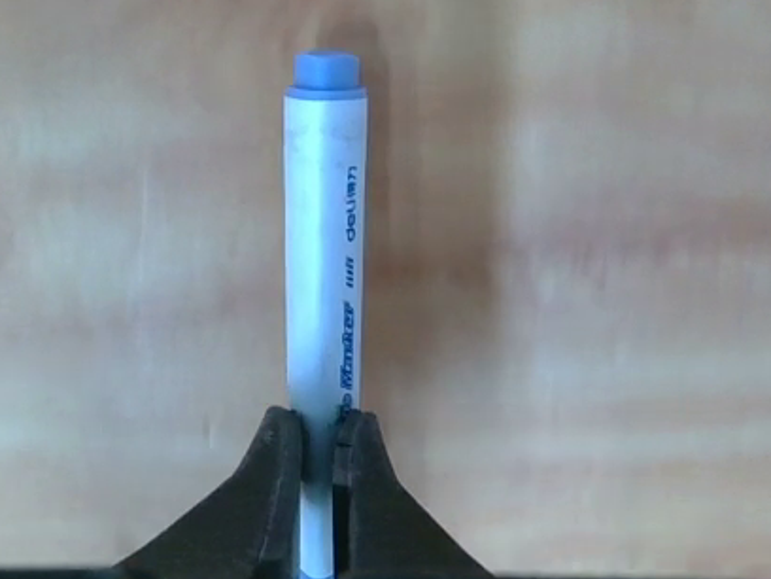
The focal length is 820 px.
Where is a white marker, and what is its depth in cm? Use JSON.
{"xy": [325, 99], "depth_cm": 12.1}
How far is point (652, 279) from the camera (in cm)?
14.7
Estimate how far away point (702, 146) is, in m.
0.137
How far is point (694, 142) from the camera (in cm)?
13.7
